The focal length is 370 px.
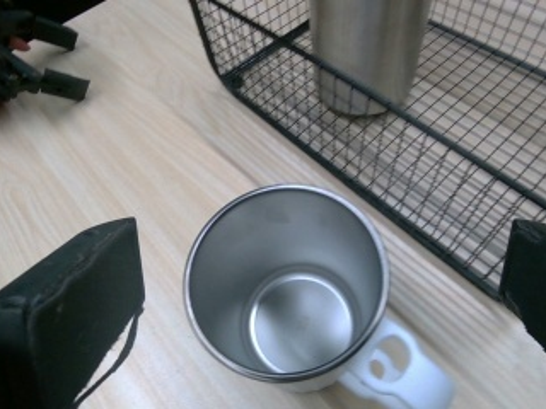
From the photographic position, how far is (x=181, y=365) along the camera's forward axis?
0.782ft

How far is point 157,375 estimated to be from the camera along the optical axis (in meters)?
0.238

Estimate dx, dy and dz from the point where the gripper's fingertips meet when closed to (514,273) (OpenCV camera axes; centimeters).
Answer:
(4.0, 0.9, -3.2)

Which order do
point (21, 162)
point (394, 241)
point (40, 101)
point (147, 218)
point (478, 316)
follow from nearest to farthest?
1. point (478, 316)
2. point (394, 241)
3. point (147, 218)
4. point (21, 162)
5. point (40, 101)

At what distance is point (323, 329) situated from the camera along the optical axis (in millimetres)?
230

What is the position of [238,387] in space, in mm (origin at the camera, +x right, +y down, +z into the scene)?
(-21, 112, 227)

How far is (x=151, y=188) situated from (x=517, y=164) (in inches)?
11.62

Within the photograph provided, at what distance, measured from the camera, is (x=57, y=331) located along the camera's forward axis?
0.196 feet

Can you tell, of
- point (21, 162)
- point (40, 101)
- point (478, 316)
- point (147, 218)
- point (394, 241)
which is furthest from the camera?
point (40, 101)

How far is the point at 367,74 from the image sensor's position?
0.886 ft

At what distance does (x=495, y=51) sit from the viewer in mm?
336

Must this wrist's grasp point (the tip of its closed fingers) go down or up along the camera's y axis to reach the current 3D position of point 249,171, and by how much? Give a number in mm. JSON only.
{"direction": "up", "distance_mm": 34}

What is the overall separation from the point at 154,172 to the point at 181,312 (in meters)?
0.130

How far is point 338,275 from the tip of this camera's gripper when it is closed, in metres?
0.117

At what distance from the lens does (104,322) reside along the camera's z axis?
72 millimetres

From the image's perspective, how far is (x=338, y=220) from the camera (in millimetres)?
181

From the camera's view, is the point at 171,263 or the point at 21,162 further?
the point at 21,162

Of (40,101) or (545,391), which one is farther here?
(40,101)

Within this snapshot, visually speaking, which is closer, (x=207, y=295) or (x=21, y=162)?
(x=207, y=295)

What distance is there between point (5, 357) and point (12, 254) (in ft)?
0.990

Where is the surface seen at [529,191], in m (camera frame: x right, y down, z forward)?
(0.113, -0.006, 0.158)

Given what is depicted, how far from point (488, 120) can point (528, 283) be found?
27.3 centimetres

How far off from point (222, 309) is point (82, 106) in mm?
297

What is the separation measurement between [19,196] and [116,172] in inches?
3.48

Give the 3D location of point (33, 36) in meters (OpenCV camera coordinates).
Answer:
(-0.263, -0.185, 0.415)

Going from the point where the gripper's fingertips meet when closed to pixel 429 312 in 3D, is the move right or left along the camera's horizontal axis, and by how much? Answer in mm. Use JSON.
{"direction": "right", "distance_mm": 86}

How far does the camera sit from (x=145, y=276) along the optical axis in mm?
276
